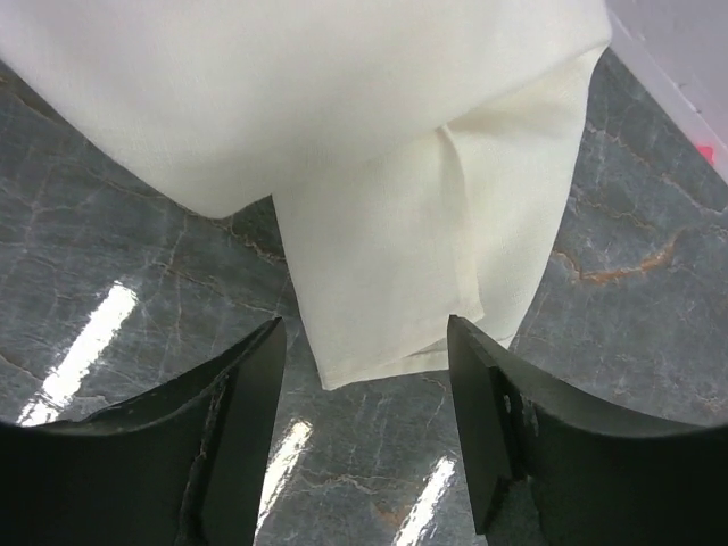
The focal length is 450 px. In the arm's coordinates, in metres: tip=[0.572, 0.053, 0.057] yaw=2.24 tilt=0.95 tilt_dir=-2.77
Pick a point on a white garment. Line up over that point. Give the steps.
White garment: at (407, 130)
Where the gripper would land: (339, 322)
Gap right in the picture ≈ 0.015 m
Gap up in the picture ≈ 0.069 m
Picture right, in the arm's axes = (cos(yaw), sin(yaw)) = (cos(2.24), sin(2.24)) = (-0.620, 0.784)
Picture up, in the arm's axes = (-sin(yaw), cos(yaw)) = (-0.784, -0.620)
Move = gap right × picture right + gap up × picture up = 0.015 × (-0.620, 0.784) + 0.069 × (-0.784, -0.620) = (-0.063, -0.031) m
New position = tip + move = (0.572, 0.053) + (-0.063, -0.031) = (0.509, 0.022) m
Length of the move = √((-0.063)² + (-0.031)²) = 0.070 m
Lined up before the move (within 0.02 m)? 0.070 ≥ 0.02, so no
